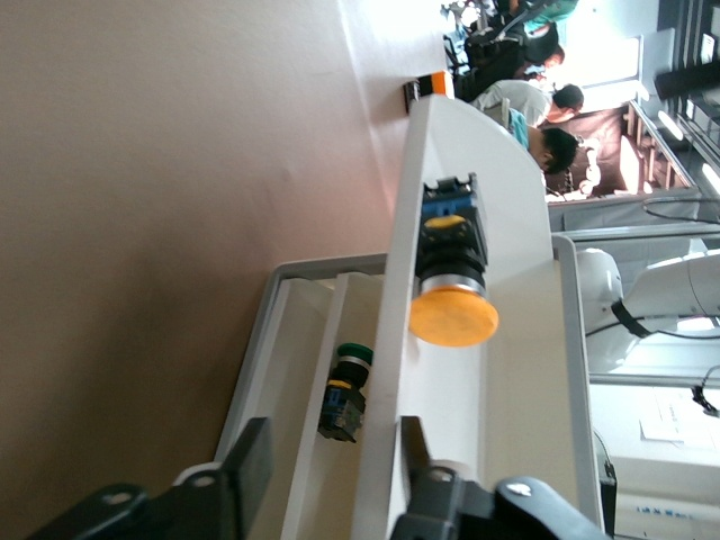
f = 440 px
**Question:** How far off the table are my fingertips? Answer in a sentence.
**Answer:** The drop is 193mm.

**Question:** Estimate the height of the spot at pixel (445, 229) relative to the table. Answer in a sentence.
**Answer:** Its height is 227mm.

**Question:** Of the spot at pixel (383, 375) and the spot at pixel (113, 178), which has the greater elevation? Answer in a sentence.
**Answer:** The spot at pixel (383, 375) is higher.

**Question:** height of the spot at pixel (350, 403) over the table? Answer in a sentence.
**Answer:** It's 115mm up.

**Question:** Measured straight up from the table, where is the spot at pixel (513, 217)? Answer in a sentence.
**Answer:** It's 245mm up.

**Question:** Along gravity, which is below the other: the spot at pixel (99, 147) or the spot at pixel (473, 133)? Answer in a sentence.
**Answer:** The spot at pixel (99, 147) is lower.

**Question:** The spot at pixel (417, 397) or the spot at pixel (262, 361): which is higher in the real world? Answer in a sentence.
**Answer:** It's the spot at pixel (417, 397).

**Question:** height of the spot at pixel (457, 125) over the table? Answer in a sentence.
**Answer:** Its height is 219mm.

